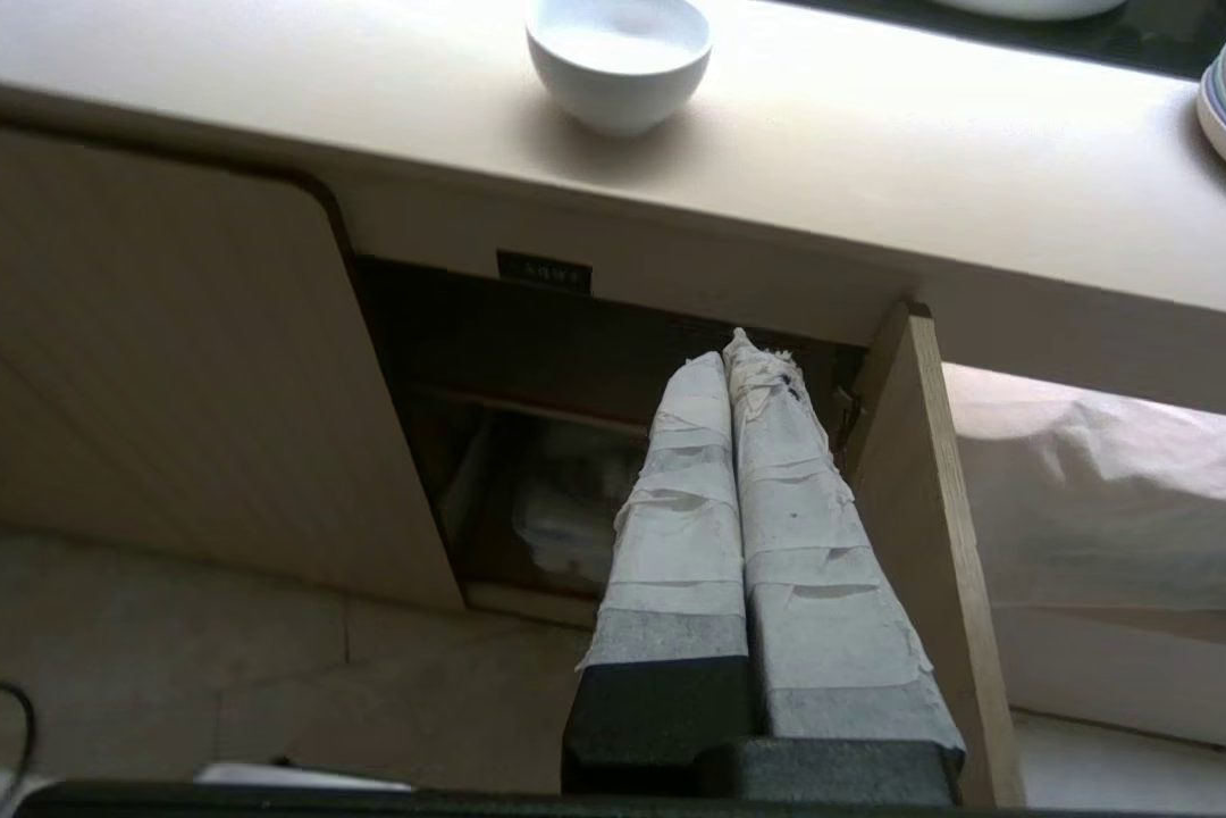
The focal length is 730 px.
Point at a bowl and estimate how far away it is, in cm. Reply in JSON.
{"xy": [616, 49], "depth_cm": 48.8}
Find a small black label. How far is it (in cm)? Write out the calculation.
Location: (526, 268)
Edges: (497, 263), (590, 280)
Apparent span = √((590 - 497)² + (280 - 263)²) = 95 px
True span ≈ 6.8 cm
Distance = focal length · true span / apparent span = 730 · 6.8 / 95 = 52.3 cm
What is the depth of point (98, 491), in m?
1.00
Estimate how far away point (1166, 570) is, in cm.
86.2
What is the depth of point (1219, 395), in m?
0.51
